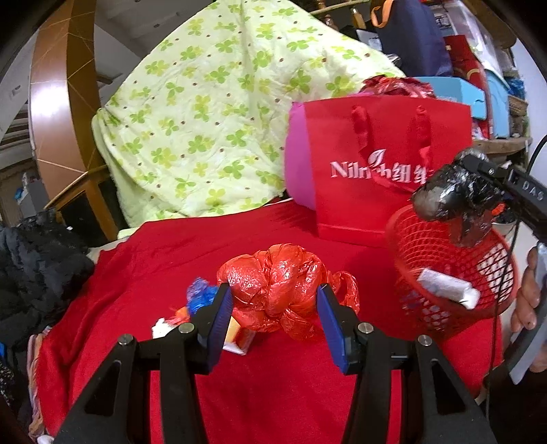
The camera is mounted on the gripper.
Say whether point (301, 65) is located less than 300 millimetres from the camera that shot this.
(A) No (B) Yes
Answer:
A
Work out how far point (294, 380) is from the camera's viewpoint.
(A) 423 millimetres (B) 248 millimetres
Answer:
B
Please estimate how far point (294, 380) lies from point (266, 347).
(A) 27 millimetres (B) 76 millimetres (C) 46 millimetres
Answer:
B
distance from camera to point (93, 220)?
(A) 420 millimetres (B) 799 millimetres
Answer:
B
